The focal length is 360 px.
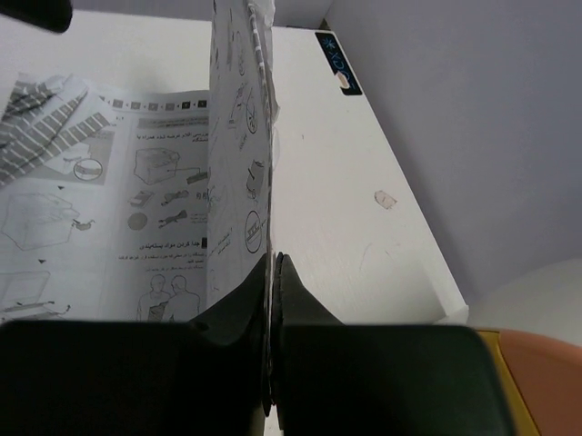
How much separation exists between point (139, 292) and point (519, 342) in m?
0.25

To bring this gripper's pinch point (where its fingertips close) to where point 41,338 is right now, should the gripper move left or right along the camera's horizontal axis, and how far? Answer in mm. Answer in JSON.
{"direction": "left", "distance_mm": 17}

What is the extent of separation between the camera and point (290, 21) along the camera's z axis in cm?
53.1

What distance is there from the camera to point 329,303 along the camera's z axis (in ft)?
1.14

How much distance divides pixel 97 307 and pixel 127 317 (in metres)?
0.02

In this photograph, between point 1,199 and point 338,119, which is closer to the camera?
point 1,199

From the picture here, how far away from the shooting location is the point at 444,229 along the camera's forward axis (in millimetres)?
443

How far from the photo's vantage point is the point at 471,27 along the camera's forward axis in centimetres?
37.2

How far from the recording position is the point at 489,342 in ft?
0.59

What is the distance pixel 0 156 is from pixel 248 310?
298 mm

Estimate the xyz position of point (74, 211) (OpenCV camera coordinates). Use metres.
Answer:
(-0.174, -0.010, 0.283)

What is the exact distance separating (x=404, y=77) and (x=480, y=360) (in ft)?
1.58

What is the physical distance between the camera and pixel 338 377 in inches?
1.21

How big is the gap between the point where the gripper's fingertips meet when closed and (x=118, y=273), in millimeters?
183

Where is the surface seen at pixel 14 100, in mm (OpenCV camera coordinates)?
(-235, -104, 298)

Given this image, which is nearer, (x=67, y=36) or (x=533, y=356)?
(x=533, y=356)

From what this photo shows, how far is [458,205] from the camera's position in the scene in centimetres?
42.3

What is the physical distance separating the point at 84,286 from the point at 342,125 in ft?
1.10

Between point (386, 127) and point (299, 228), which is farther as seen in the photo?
point (386, 127)

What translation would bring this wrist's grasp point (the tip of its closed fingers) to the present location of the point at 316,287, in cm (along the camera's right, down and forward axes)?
(3.0, 4.6, 19.7)

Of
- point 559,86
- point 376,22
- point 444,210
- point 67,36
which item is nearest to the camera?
point 559,86

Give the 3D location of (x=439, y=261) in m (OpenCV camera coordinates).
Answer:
(0.179, 0.046, 0.428)

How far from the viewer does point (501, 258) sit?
0.39m

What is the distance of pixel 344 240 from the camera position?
0.38m

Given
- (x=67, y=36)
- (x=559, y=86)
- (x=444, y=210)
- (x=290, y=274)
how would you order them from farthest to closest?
(x=444, y=210) > (x=67, y=36) > (x=559, y=86) > (x=290, y=274)

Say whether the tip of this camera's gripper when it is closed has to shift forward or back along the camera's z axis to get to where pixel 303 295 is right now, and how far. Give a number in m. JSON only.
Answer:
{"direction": "back", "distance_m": 0.050}

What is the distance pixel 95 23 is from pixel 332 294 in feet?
1.20
